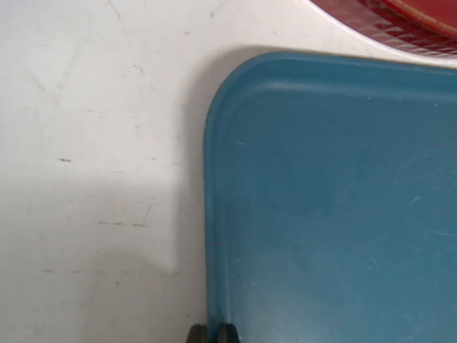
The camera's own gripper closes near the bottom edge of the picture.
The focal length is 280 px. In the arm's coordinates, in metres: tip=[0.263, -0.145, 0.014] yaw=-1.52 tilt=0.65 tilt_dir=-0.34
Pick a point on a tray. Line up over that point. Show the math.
Tray: at (408, 191)
Spot straight below the gripper: (217, 334)
Gap right in the picture ≈ 0.086 m
Gap up in the picture ≈ 0.048 m
Picture right, in the arm's axes = (cos(yaw), sin(yaw)) = (cos(-1.52), sin(-1.52)) = (0.051, -0.999)
Picture up, in the arm's axes = (-sin(yaw), cos(yaw)) = (0.999, 0.051)
Move = gap right × picture right + gap up × picture up = 0.086 × (0.051, -0.999) + 0.048 × (0.999, 0.051) = (0.052, -0.083) m
Goal = tip + move = (0.263, -0.145) + (0.052, -0.083) = (0.315, -0.228) m
Length of the move = √(0.052² + (-0.083)²) = 0.098 m
Lined up before moving (within 0.02 m)? 0.098 ≥ 0.02, so no
